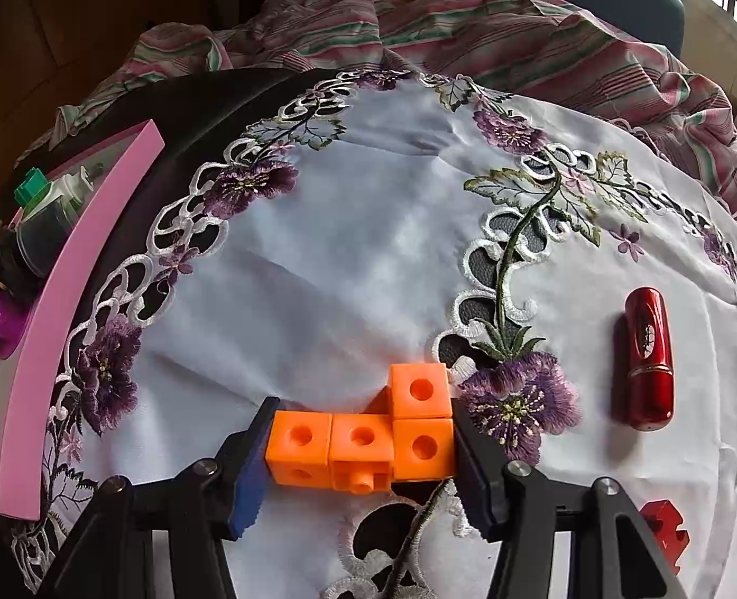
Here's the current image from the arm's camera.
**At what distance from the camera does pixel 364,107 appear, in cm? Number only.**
23.1

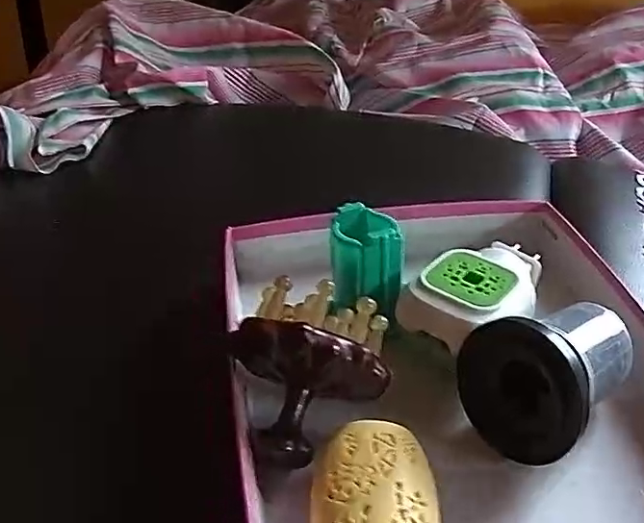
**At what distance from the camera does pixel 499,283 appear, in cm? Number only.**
24.7

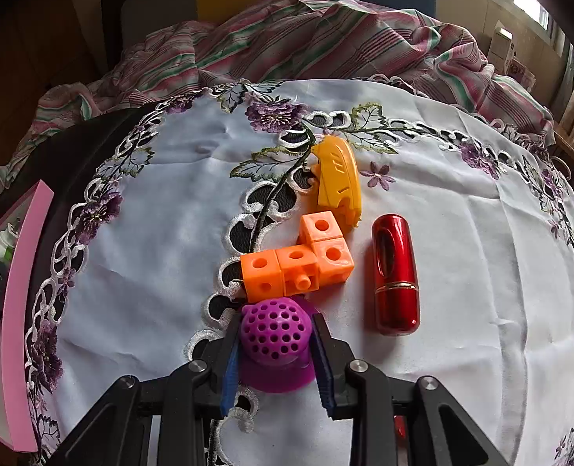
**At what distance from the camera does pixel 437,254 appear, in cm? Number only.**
14.7

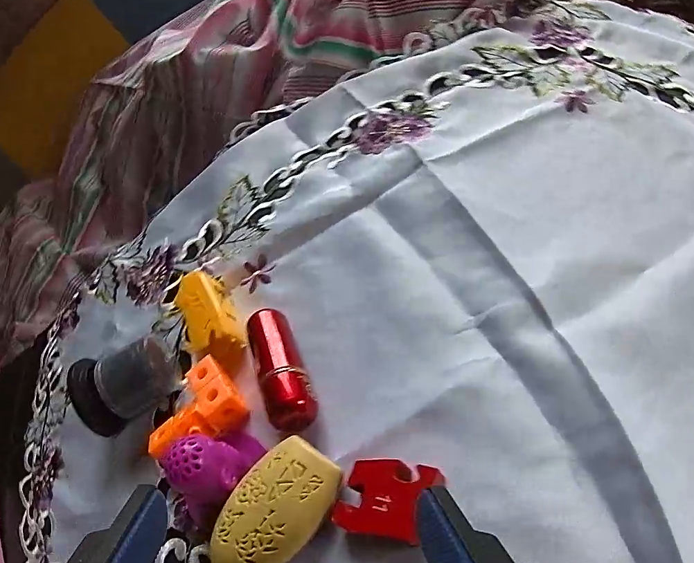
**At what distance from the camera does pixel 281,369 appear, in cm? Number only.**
20.4

